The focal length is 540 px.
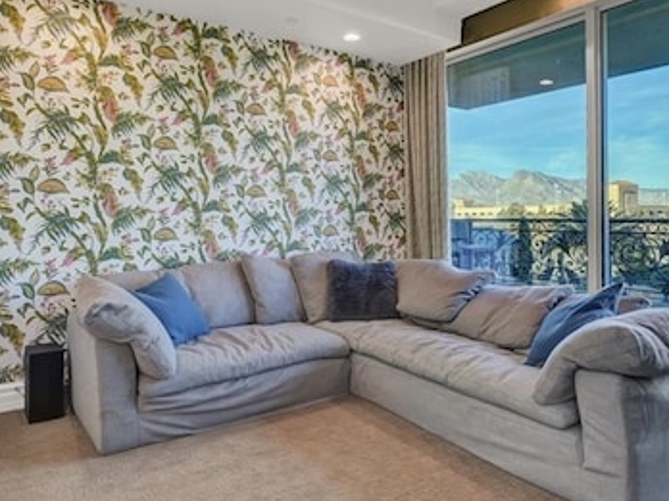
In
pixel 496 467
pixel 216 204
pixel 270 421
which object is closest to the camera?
pixel 496 467

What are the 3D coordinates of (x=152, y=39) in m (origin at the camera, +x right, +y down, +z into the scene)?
(-1.28, -1.49, 3.67)

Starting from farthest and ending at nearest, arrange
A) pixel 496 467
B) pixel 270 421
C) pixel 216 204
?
pixel 216 204
pixel 270 421
pixel 496 467

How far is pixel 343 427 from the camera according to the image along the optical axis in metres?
3.00

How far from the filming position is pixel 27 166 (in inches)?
130

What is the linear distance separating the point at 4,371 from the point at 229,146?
2.05 meters

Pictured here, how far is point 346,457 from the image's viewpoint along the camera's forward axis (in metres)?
2.64

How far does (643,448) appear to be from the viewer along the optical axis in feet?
6.62

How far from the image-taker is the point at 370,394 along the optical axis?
131 inches

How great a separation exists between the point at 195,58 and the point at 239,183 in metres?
0.97

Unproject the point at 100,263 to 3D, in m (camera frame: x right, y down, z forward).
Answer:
(-1.55, 0.08, 3.58)

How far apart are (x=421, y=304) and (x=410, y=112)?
2132mm

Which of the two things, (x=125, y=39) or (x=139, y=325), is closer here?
(x=139, y=325)

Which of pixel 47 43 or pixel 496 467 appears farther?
pixel 47 43

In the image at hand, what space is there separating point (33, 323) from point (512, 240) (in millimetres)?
3525

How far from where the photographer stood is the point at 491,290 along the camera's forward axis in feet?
11.1

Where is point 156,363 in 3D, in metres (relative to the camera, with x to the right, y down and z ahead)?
(-0.88, 0.55, 2.72)

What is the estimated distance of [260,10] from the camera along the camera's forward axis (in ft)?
11.9

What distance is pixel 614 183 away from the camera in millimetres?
3593

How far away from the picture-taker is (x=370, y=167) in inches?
192

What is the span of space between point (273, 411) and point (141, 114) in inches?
85.1

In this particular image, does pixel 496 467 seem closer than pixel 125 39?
Yes

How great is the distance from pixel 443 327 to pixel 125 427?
1.92m
